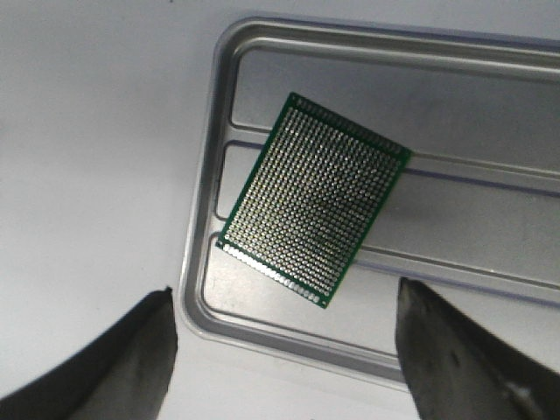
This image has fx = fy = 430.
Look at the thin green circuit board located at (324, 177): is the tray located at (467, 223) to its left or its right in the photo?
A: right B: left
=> A
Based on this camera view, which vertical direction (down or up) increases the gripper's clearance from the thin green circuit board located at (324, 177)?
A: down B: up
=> A
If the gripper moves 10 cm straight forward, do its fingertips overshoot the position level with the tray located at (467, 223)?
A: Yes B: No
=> A
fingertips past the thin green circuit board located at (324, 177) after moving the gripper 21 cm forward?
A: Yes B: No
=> A
